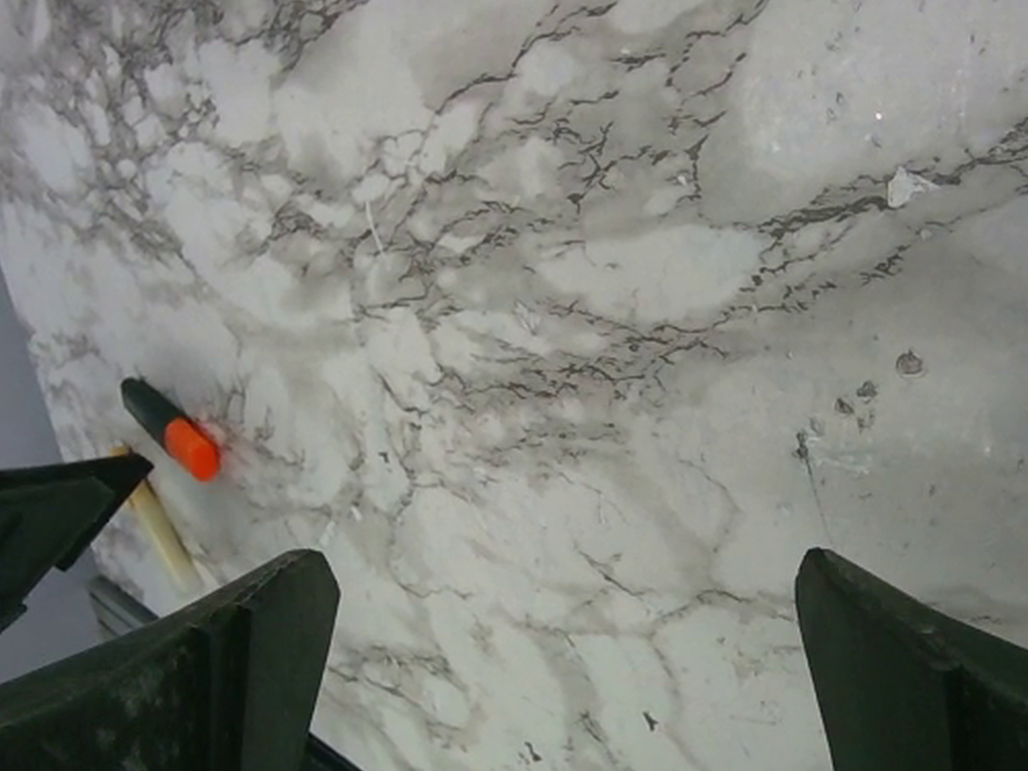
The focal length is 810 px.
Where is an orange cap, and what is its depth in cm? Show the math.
Location: (190, 447)
Edge pixels: (167, 426), (216, 470)
Size in the image = sqrt((216 - 167)^2 + (470 - 426)^2) = 66 px
Physical size ≈ 3.9 cm
Depth = focal length * physical size / size in the image = 810 * 3.9 / 66 = 47.9 cm
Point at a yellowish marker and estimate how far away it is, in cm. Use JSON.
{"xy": [171, 558], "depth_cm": 55.1}
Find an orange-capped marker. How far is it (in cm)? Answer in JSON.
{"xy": [149, 406], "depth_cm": 48.3}
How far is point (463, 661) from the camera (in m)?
0.349
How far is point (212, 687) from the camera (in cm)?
10.1
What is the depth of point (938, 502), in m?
0.185
